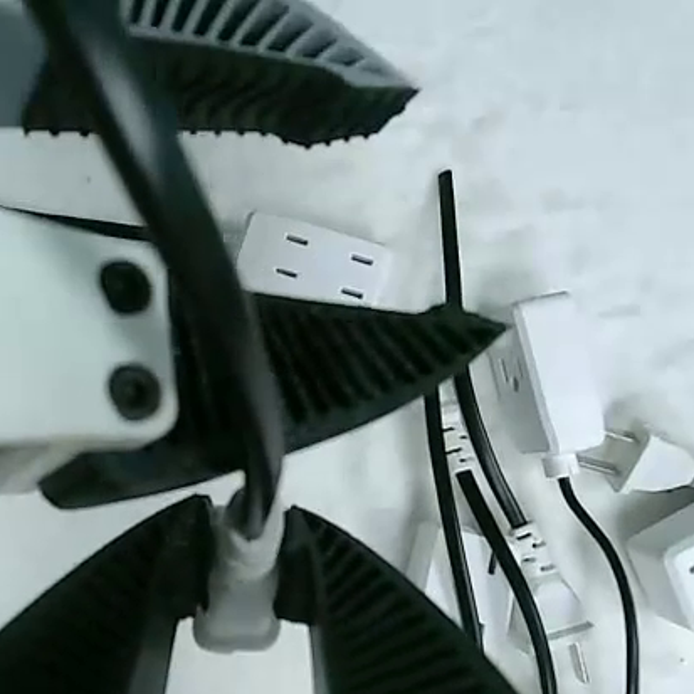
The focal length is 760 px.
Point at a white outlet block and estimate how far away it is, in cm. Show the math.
Position in the image: (288, 259)
Opposite edges: (241, 248), (386, 277)
Size in the image = √((386 − 241)² + (277 − 248)²) = 148 px
Physical size ≈ 5.0 cm
Depth = focal length × physical size ÷ size in the image = 760 × 5.0 ÷ 148 = 25.7 cm
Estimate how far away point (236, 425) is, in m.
0.094
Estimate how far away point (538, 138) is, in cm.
26.3
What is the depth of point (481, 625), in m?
0.222
